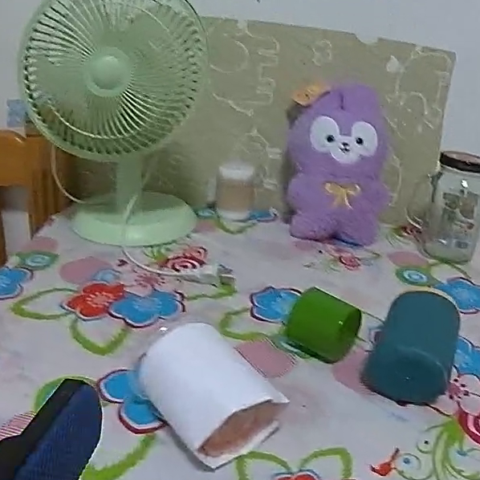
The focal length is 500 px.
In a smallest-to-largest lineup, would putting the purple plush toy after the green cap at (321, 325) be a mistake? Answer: no
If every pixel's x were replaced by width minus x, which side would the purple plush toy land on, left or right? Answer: left
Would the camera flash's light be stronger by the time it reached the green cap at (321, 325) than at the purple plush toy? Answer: yes
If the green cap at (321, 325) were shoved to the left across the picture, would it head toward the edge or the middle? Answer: the middle
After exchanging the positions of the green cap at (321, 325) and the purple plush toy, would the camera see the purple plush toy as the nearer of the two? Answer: yes
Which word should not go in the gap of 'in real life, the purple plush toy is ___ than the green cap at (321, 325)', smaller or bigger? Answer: smaller
